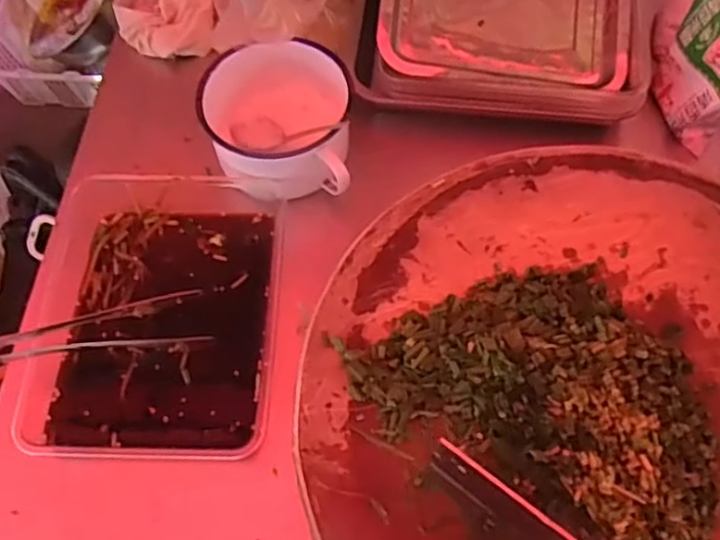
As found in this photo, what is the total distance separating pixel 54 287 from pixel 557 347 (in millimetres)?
453

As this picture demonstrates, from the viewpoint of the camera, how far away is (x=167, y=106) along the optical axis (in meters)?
0.783

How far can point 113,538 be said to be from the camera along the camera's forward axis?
1.850 ft

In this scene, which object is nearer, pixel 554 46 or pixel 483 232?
pixel 483 232

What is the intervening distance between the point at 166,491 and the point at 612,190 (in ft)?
1.509

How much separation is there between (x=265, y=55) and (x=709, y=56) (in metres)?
0.444

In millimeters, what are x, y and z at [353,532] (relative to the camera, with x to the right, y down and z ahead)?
(-5, 185, 496)

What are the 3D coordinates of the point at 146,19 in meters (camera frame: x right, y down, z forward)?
(-0.236, -0.277, 0.780)

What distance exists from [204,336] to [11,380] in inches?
6.49

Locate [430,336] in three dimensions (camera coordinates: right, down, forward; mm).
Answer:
(54, 50, 535)

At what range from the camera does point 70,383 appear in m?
0.612

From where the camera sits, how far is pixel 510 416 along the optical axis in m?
0.495

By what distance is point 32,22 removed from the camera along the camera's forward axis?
1.717 metres

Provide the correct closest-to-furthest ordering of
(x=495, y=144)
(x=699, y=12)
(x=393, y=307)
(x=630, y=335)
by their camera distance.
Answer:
(x=630, y=335) < (x=393, y=307) < (x=699, y=12) < (x=495, y=144)

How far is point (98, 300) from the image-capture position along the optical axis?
0.650 meters

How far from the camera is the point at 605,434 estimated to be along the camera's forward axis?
480 millimetres

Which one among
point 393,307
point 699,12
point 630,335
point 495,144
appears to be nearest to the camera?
point 630,335

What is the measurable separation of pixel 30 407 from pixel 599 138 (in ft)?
2.058

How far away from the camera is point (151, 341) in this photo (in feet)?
2.066

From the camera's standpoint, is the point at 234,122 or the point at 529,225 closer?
the point at 529,225

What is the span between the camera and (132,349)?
0.626m

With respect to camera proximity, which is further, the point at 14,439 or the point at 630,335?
the point at 14,439

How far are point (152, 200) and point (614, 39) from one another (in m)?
0.504
